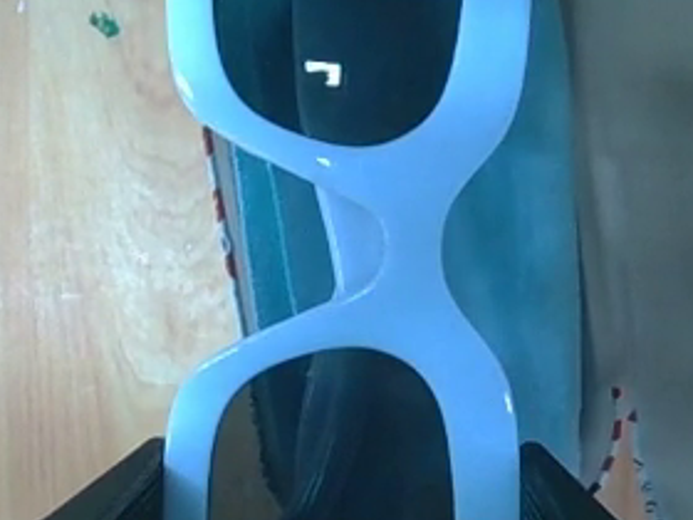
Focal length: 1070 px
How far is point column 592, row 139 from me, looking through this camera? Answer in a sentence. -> The camera is 132 millimeters from point column 592, row 139.
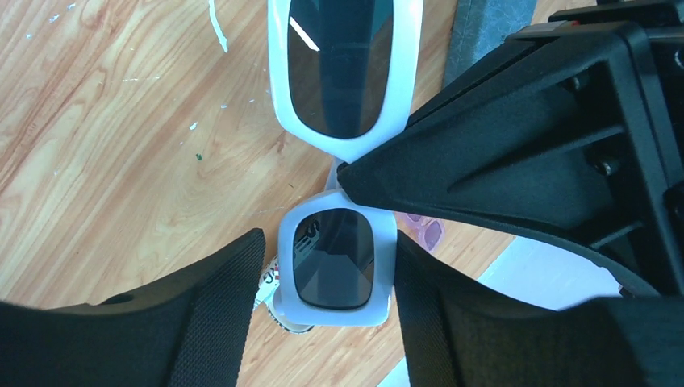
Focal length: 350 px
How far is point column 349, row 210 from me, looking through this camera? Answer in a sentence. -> The camera is 123 millimeters from point column 349, row 210.
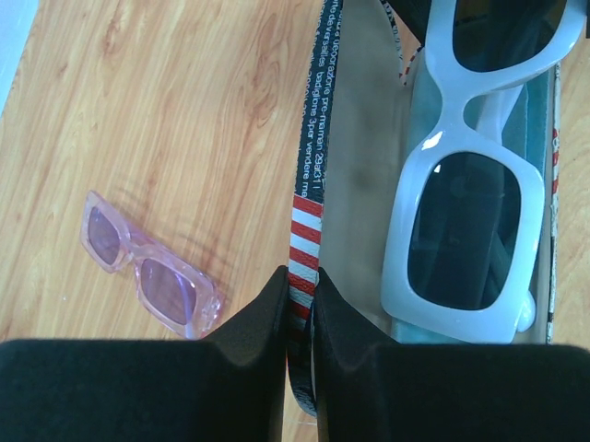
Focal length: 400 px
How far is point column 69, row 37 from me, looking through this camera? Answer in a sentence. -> The camera is 398 millimeters from point column 69, row 37.
